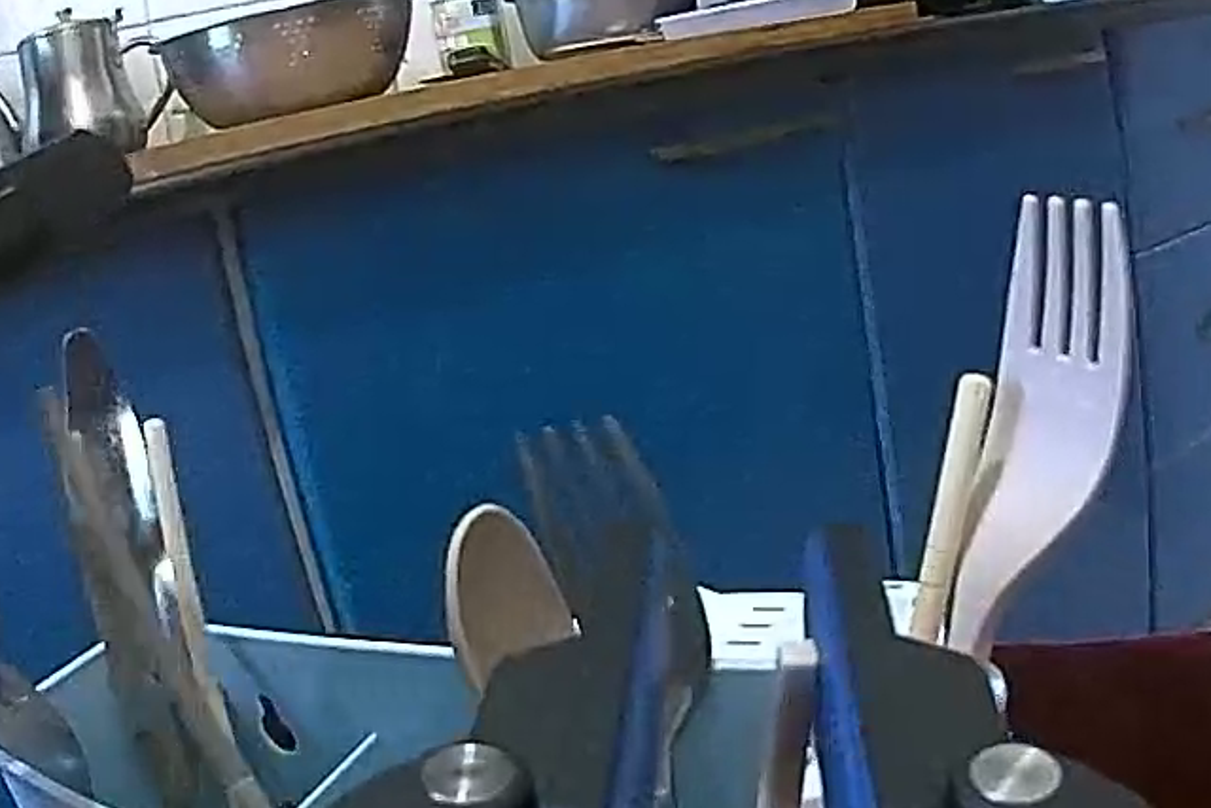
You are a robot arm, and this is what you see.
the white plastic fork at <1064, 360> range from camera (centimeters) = 17
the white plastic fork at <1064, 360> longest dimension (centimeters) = 6
